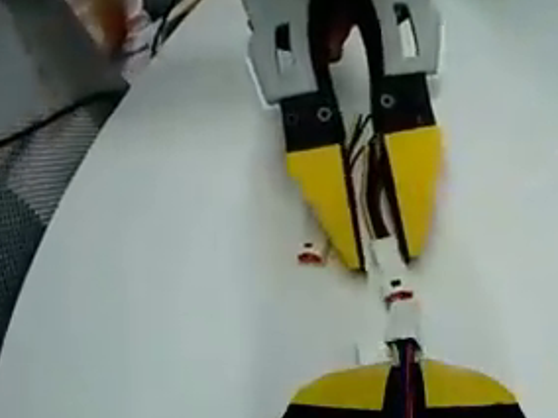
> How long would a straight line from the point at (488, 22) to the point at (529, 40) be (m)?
approx. 0.045 m
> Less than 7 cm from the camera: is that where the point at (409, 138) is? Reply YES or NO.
NO
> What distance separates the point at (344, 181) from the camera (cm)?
approx. 14.9 cm
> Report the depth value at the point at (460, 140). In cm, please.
approx. 19.5 cm
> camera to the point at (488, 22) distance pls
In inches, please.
approx. 11.3 in
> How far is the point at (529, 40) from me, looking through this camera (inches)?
approx. 10.1 in
